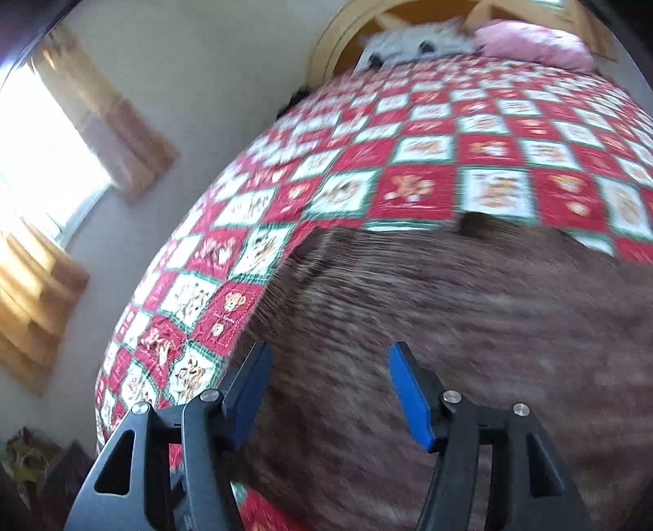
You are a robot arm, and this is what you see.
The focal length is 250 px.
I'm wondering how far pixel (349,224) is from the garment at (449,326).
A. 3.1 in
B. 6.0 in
B. 6.0 in
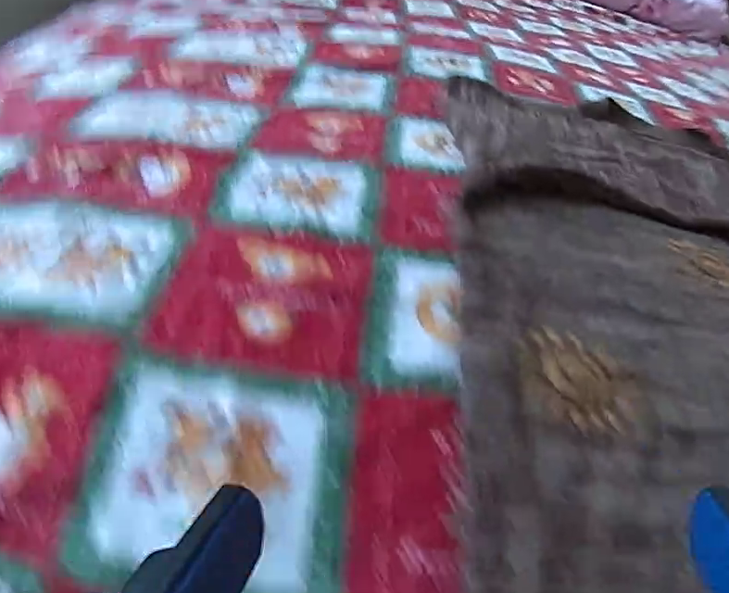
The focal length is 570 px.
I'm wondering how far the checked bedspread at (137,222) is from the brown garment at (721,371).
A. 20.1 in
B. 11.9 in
B. 11.9 in
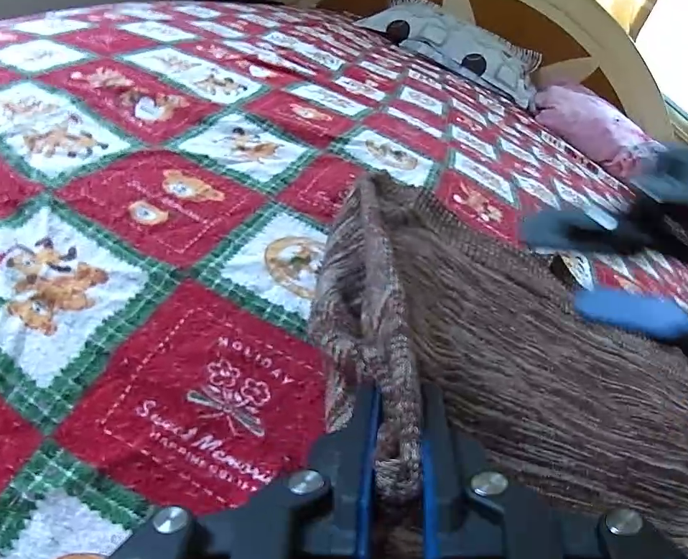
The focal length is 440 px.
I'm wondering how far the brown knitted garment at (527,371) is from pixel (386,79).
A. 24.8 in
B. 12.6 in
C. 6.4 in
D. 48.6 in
A. 24.8 in
